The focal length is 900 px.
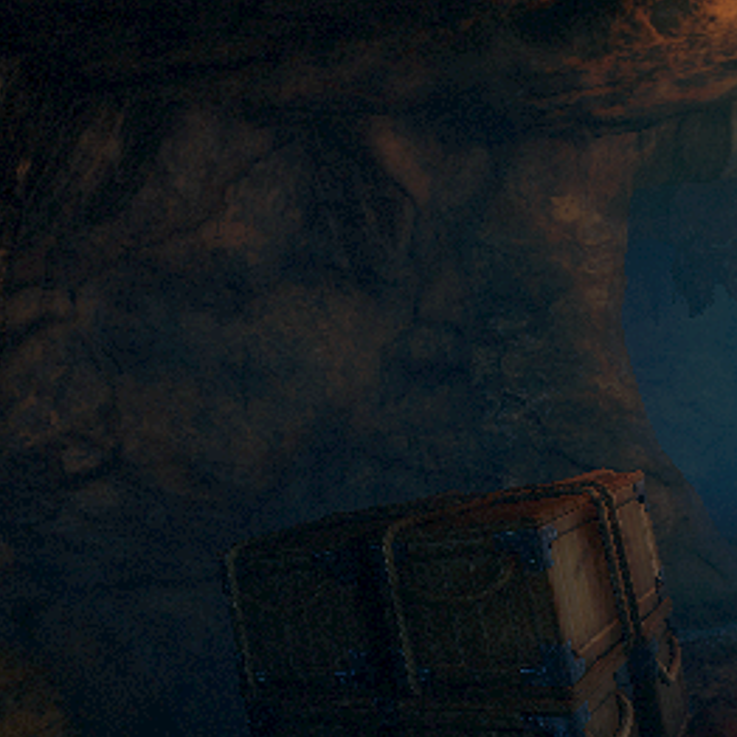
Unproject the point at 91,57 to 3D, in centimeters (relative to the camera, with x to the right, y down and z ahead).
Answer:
(-188, -209, 588)

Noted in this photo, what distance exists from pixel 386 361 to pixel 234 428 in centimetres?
221

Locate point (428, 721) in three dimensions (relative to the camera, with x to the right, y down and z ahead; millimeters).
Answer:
(294, 1905, 4926)

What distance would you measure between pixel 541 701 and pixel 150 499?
4224 mm

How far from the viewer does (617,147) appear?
1002 cm

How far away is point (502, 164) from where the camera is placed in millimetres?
9837

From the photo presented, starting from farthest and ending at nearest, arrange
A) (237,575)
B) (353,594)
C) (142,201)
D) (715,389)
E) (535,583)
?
(715,389)
(142,201)
(237,575)
(353,594)
(535,583)

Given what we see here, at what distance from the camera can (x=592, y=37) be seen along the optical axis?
690 centimetres

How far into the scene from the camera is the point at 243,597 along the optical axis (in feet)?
18.3

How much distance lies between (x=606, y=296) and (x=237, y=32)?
5.39 meters

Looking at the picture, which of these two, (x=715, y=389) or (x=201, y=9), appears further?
(x=715, y=389)

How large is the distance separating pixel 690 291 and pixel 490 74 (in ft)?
30.6

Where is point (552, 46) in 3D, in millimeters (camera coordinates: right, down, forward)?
(1308, -2397, 7118)

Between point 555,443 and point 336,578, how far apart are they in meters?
5.29

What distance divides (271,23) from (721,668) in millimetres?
5932

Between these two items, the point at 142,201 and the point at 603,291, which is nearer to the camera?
the point at 142,201

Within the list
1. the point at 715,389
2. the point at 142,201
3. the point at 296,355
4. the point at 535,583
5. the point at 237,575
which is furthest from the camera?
the point at 715,389

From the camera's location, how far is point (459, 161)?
9510 mm

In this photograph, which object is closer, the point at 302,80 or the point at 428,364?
the point at 302,80

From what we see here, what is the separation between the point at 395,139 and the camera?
882 centimetres

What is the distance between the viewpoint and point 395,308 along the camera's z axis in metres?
9.97

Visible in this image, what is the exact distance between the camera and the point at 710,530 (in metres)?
10.4

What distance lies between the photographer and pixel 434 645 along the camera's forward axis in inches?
197
